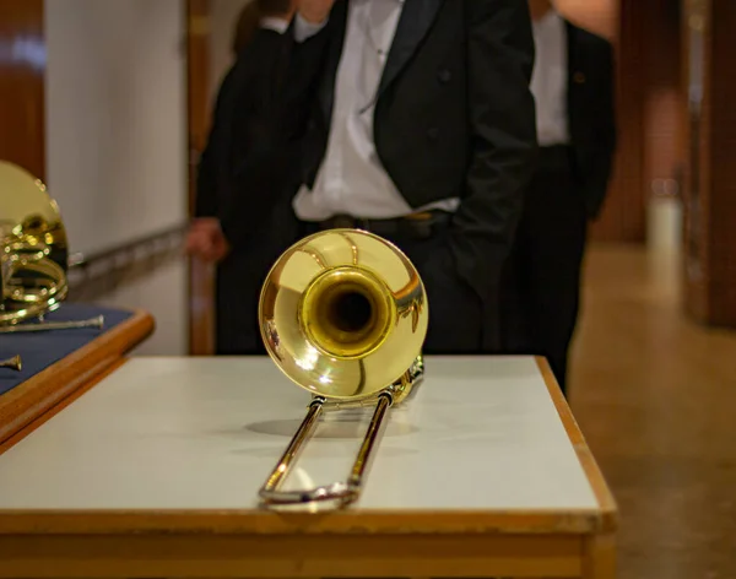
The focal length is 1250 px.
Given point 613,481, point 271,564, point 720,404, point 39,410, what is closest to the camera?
point 271,564

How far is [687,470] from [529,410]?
250 cm

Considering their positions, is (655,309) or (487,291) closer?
(487,291)

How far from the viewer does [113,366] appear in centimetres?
252

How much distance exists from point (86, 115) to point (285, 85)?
1.78 metres

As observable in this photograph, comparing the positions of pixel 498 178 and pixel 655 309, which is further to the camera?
pixel 655 309

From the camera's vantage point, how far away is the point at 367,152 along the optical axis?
3059 mm

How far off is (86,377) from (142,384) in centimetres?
10

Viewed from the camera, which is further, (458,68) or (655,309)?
(655,309)

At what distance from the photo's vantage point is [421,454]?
70.9 inches

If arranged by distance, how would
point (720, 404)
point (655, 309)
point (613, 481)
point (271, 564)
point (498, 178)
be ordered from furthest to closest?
1. point (655, 309)
2. point (720, 404)
3. point (613, 481)
4. point (498, 178)
5. point (271, 564)

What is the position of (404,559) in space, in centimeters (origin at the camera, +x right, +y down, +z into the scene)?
(4, 33, 154)

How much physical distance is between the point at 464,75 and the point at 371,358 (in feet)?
4.05

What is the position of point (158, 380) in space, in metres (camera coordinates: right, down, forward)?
(-0.40, 0.17, 2.39)

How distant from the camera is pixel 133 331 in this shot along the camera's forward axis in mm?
2705

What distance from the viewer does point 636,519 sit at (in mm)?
3818

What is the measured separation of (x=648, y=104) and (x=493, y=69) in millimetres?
10701

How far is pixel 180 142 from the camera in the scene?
20.9 feet

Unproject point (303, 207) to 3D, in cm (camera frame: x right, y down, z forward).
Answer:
(-16, -21, 317)

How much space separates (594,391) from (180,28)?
274 centimetres

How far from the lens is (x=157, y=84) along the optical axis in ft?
20.1

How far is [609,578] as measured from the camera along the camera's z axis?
60.4 inches

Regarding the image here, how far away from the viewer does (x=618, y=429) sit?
16.5 feet
